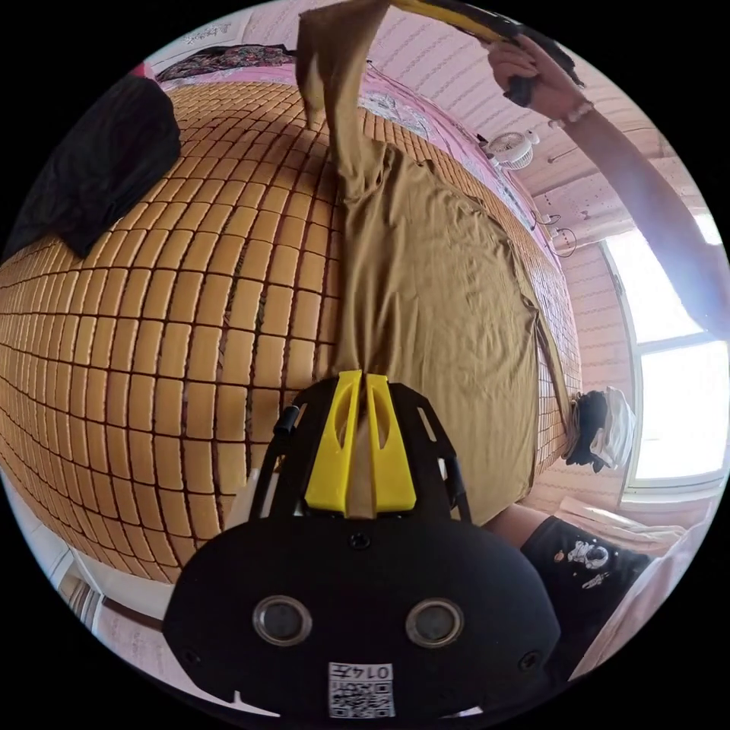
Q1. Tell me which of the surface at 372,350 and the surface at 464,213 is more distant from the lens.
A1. The surface at 464,213

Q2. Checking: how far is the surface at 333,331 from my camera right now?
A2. Approx. 18.1 cm

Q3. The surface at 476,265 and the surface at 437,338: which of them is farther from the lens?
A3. The surface at 476,265

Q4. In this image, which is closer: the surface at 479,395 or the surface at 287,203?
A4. The surface at 287,203

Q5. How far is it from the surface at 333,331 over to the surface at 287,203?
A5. Approx. 14.4 cm

